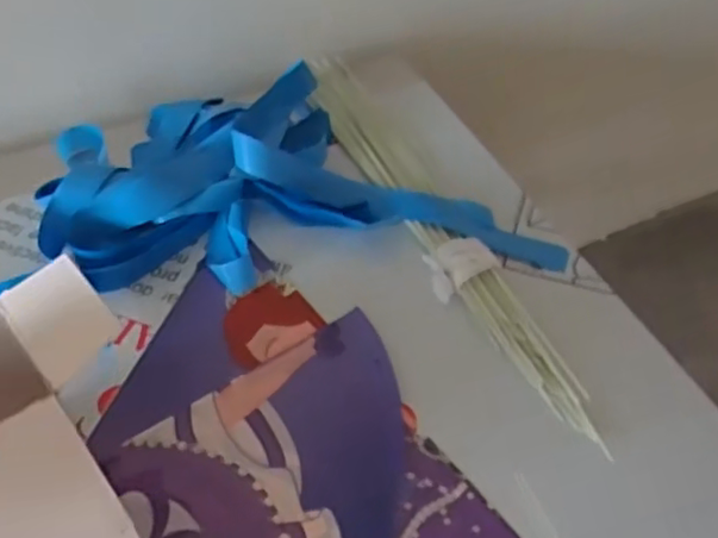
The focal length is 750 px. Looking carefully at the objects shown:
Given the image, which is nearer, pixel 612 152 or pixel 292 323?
pixel 292 323

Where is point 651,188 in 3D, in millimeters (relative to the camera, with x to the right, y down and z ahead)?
(501, -138, 1277)

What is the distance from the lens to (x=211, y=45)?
2.273 ft

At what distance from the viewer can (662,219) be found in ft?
4.216

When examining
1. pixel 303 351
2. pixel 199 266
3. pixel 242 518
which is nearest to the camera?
pixel 242 518

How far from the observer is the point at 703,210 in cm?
127.5

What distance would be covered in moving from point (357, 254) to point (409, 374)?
0.330ft

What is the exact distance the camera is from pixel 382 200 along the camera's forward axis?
0.592 m

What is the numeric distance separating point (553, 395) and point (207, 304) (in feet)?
0.804

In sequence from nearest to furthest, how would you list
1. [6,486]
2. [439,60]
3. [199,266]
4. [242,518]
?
1. [6,486]
2. [242,518]
3. [199,266]
4. [439,60]

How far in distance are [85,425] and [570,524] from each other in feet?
1.003

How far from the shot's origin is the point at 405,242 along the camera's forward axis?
1.854ft

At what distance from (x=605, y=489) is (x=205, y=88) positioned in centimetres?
48.8

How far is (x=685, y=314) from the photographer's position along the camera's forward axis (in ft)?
4.259

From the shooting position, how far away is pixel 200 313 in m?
0.528

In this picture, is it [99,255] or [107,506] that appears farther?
[99,255]

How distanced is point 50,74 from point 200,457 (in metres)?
0.360

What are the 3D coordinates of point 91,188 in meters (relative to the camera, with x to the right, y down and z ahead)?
(-0.200, -0.060, 0.559)

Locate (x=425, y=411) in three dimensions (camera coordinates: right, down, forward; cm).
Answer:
(4.7, 10.0, 52.3)

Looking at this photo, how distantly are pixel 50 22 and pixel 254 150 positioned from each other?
8.05 inches

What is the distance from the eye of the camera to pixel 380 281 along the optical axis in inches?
21.75

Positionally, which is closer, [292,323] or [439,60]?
[292,323]

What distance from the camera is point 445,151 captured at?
630 millimetres
